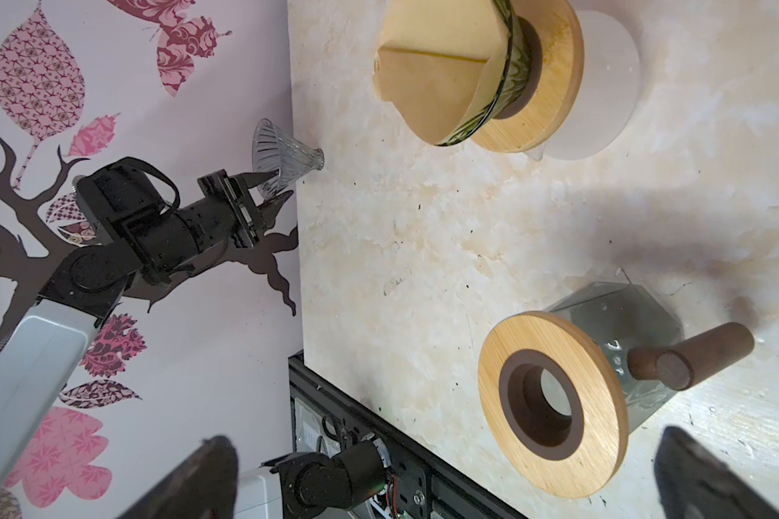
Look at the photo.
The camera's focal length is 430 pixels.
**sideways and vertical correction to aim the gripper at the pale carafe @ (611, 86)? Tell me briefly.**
That's 11.4 cm right and 3.0 cm up.

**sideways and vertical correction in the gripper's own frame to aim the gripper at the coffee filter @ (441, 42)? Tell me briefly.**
Shift 0.1 cm right and 5.6 cm up.

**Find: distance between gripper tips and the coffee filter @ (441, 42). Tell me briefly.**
Roughly 22.6 cm.

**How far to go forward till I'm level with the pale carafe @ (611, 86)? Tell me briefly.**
Approximately 22.2 cm.

